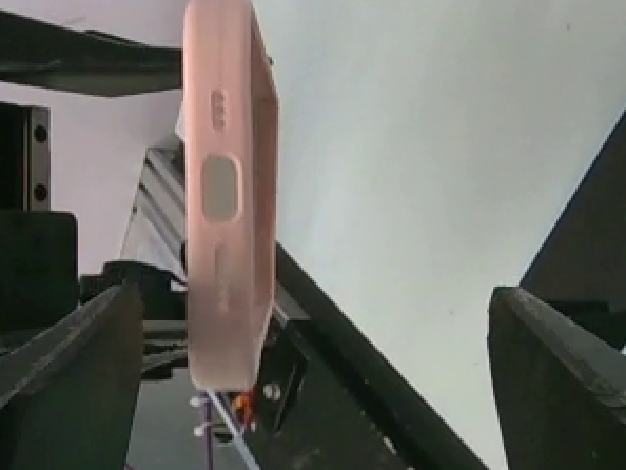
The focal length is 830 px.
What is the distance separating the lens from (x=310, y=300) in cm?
63.4

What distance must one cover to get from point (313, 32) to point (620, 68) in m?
0.305

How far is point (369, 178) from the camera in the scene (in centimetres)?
56.9

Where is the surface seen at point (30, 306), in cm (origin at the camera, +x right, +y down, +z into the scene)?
(-9.0, 2.3, 26.5)

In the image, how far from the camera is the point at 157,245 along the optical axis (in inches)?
34.99

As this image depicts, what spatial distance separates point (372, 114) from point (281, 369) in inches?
8.20

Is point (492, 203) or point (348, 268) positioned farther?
point (348, 268)

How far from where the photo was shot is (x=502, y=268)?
1.494ft

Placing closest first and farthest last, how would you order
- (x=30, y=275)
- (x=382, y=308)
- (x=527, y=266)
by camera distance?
(x=30, y=275)
(x=527, y=266)
(x=382, y=308)

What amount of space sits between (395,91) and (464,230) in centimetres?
12.1

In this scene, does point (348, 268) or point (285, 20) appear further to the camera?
point (285, 20)

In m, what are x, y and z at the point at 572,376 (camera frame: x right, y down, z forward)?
(0.031, 0.017, 0.097)

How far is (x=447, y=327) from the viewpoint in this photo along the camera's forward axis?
0.490 metres

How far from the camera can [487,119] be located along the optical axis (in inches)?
18.60

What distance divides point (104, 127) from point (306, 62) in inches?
12.83

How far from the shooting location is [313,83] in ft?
2.110

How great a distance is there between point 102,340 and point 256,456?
0.572 meters

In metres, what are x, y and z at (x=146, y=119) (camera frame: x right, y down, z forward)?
(-0.183, -0.128, 0.908)

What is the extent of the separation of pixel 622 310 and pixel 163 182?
59.9 cm

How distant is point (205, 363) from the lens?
0.474 feet

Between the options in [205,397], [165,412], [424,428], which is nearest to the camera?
[424,428]

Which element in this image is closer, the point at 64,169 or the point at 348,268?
the point at 348,268

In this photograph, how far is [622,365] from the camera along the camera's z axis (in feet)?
0.323
